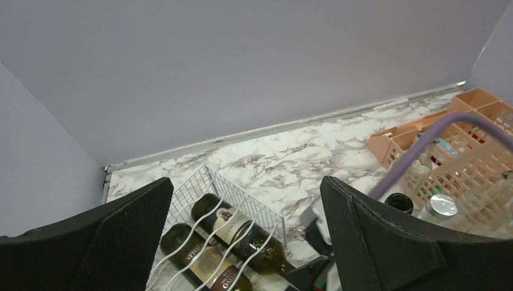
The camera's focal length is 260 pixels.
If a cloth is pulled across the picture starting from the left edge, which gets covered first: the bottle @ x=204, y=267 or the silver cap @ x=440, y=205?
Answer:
The bottle
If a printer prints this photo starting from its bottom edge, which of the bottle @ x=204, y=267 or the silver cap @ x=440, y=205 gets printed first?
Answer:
The bottle
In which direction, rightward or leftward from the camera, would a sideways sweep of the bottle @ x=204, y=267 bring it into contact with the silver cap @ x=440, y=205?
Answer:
Rightward
